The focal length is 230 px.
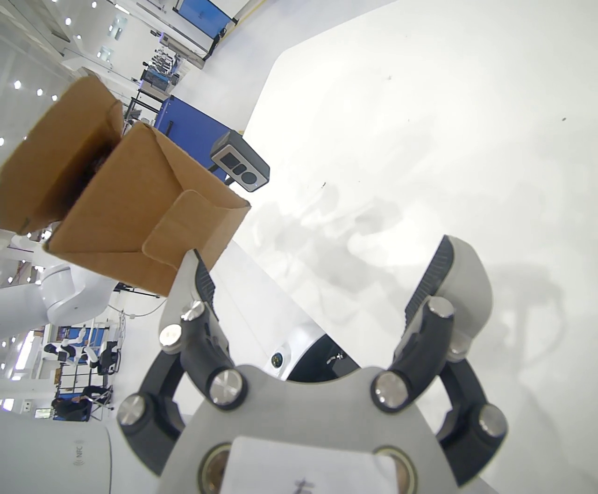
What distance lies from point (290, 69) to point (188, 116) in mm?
1084

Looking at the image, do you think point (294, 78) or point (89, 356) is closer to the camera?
point (294, 78)

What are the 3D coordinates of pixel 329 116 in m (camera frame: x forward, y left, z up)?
(0.455, -0.052, 0.243)

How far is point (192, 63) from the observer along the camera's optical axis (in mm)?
5208

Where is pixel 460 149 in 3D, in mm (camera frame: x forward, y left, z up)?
(265, -187, 103)

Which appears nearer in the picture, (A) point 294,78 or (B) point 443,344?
(B) point 443,344

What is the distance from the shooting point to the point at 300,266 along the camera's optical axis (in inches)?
15.68

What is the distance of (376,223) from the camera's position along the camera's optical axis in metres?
0.317

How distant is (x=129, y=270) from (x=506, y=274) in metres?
0.305

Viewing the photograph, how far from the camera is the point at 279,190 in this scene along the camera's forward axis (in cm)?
50.9

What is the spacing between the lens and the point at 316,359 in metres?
0.724

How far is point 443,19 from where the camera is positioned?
12.81 inches

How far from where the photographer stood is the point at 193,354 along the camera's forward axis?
0.226 feet

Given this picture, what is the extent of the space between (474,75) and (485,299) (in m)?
0.339

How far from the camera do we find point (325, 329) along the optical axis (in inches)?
12.98

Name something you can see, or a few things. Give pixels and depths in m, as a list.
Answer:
- table (396, 117): 0.342 m
- carton (139, 216): 0.124 m

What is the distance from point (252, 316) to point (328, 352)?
3.138 ft

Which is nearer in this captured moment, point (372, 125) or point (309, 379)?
point (372, 125)
